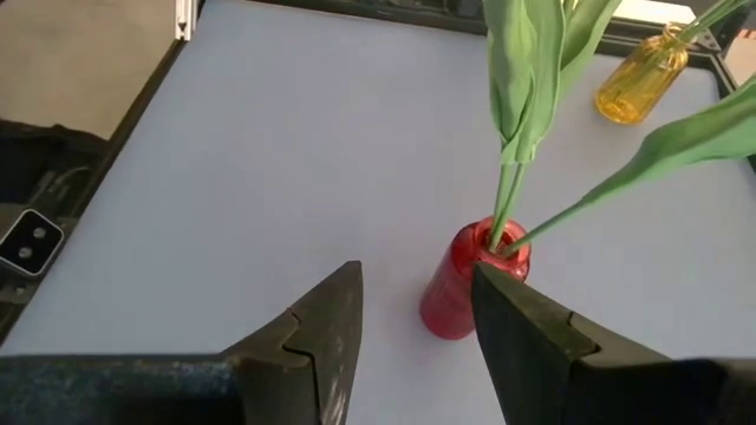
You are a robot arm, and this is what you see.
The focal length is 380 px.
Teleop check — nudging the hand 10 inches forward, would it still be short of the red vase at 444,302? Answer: No
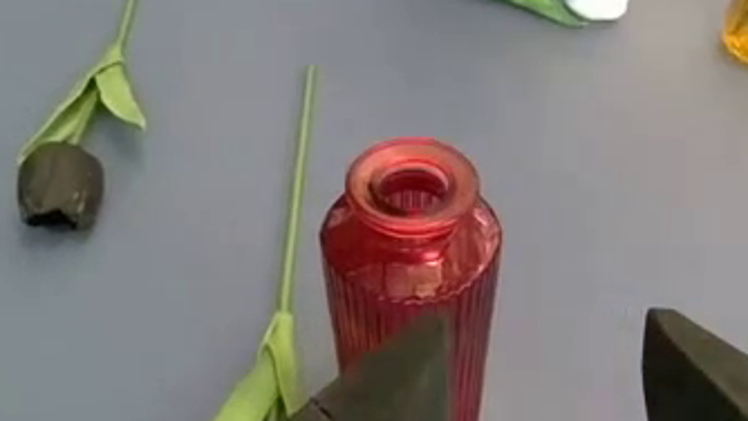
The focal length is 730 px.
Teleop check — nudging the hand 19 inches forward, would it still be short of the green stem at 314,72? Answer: No
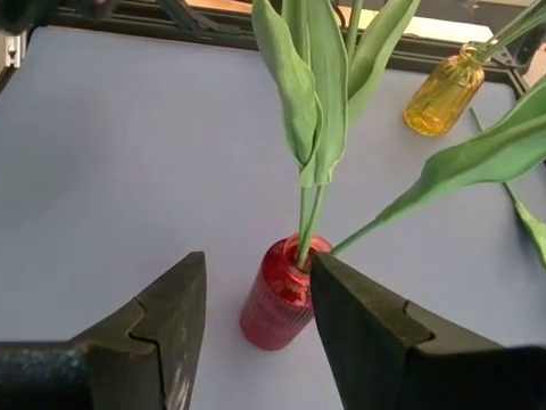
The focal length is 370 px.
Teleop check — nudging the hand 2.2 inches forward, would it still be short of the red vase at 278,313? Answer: Yes
